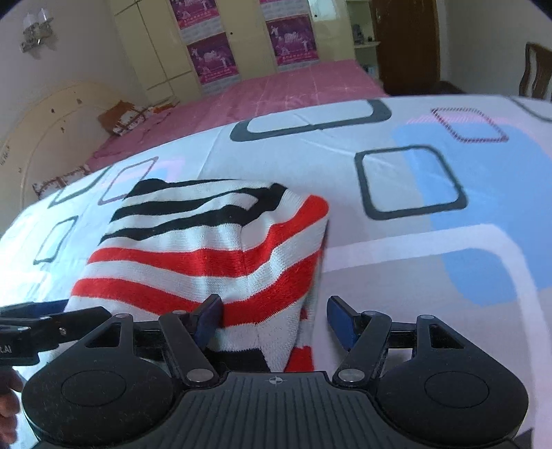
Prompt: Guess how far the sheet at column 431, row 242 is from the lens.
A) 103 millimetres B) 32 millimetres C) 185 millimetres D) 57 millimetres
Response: C)

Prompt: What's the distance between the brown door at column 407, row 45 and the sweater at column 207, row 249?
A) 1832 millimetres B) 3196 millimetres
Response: B)

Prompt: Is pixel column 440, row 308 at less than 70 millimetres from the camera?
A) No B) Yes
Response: A)

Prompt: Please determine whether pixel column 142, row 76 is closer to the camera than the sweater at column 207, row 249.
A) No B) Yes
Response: A)

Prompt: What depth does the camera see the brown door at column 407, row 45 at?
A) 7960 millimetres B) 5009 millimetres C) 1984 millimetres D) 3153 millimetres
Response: C)

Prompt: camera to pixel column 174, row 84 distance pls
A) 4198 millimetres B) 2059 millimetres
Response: B)

